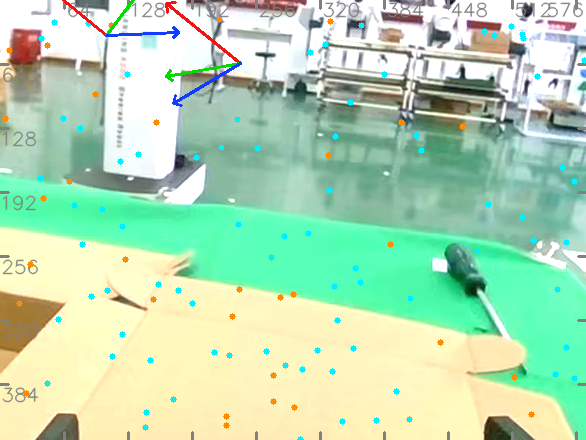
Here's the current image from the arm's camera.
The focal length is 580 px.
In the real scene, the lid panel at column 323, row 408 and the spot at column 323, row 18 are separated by 6.32 meters, point to point.
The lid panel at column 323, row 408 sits 0.36 meters from the camera.
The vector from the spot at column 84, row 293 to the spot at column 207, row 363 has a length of 0.11 meters.
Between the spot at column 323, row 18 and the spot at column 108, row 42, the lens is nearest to the spot at column 108, row 42.
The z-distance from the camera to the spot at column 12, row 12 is 6.40 meters.
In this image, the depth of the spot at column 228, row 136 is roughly 4.63 meters.
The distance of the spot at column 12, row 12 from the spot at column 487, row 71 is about 5.41 meters.
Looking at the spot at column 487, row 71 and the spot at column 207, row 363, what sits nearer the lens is the spot at column 207, row 363.
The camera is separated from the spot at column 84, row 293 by 0.40 meters.
